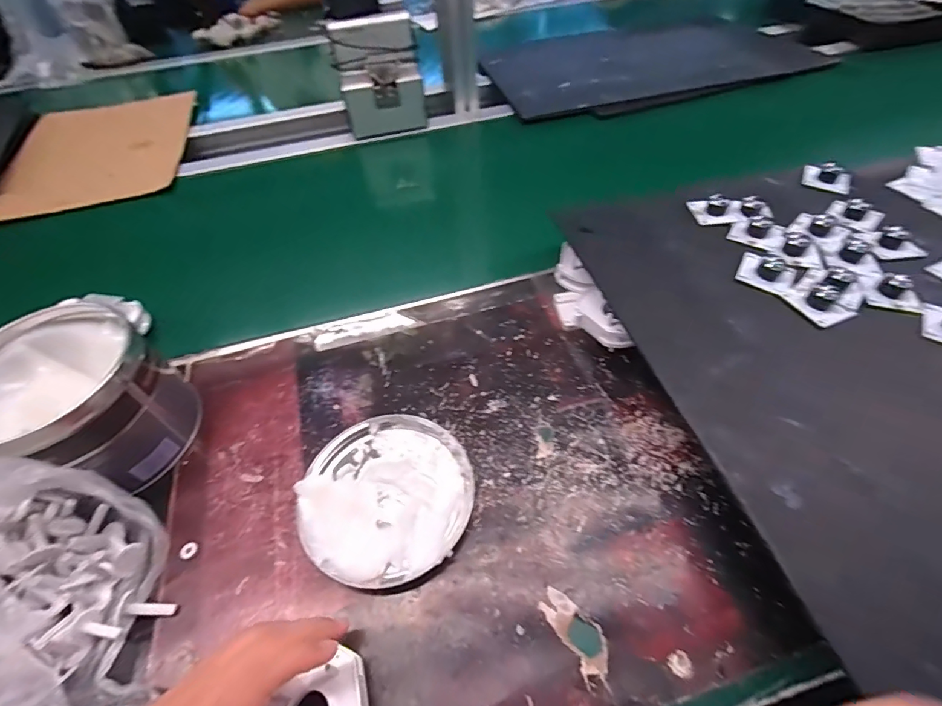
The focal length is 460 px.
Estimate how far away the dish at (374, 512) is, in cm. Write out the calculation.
Edges: (295, 495), (475, 495)
Physical size ≈ 13.5 cm
Apparent size = 475 − 295 = 180 px
Distance = focal length × physical size ÷ apparent size = 460 × 13.5 ÷ 180 = 34.5 cm
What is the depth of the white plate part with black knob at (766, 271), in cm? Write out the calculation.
Edges: (740, 261), (794, 282)
Physical size ≈ 5.1 cm
Apparent size = √((794 − 740)² + (282 − 261)²) = 58 px
Distance = focal length × physical size ÷ apparent size = 460 × 5.1 ÷ 58 = 40.4 cm
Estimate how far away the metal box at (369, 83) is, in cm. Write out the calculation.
Edges: (366, 15), (388, 135)
Physical size ≈ 19.0 cm
Apparent size = √((388 − 366)² + (135 − 15)²) = 122 px
Distance = focal length × physical size ÷ apparent size = 460 × 19.0 ÷ 122 = 71.6 cm
